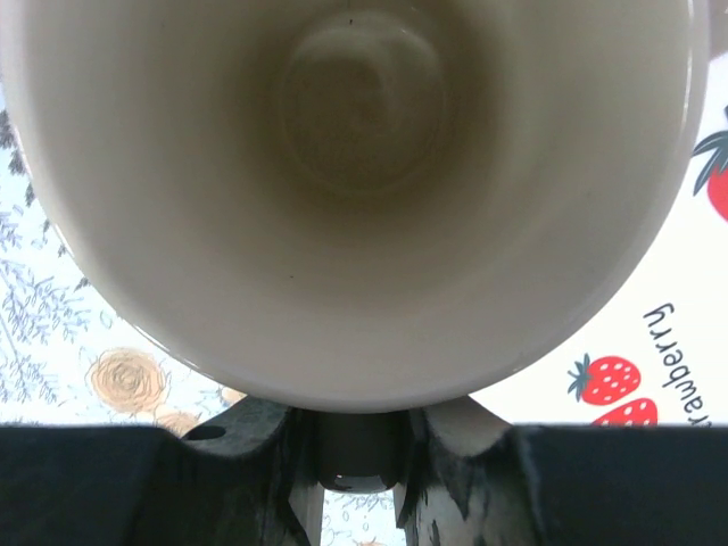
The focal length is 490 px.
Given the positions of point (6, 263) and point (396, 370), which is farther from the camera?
point (6, 263)

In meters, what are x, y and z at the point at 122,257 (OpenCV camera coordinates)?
(-0.038, -0.002, 0.077)

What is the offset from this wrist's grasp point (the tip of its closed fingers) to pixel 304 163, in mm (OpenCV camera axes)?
(-19, -58, 21)

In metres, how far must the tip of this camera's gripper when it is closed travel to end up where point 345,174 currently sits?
0.060

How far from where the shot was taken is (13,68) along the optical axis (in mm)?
68

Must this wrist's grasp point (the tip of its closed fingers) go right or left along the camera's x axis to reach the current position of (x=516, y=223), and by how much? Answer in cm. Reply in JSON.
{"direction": "right", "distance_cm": 3.2}

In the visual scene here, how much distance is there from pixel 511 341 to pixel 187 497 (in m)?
0.062

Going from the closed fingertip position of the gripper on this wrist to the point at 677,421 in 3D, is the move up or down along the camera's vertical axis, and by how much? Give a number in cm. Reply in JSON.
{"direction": "down", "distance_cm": 6.8}

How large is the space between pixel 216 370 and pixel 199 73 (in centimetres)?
6.9

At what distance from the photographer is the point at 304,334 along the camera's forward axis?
0.283ft

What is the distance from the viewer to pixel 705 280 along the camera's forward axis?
25.6 centimetres

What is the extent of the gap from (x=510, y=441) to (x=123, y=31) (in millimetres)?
88

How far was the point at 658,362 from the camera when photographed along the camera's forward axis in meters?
0.272

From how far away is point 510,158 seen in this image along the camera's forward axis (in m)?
0.115

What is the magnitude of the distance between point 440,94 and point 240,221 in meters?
0.093

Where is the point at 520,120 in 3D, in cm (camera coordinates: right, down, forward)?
(3.6, -3.5, 11.4)

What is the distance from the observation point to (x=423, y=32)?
15.9 centimetres

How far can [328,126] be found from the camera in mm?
170

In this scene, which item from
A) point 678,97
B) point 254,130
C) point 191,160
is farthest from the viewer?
point 254,130

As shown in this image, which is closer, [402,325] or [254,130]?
[402,325]

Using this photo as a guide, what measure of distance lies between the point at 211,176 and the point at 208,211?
0.45 inches

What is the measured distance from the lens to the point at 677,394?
0.281 m

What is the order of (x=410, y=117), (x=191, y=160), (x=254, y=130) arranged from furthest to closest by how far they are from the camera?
(x=410, y=117) > (x=254, y=130) > (x=191, y=160)

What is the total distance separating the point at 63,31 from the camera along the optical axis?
0.236 feet

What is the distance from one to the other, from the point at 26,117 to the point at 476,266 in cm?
7.8

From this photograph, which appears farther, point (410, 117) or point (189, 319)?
point (410, 117)

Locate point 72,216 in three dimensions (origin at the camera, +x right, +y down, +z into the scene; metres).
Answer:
(-0.044, -0.008, 0.073)
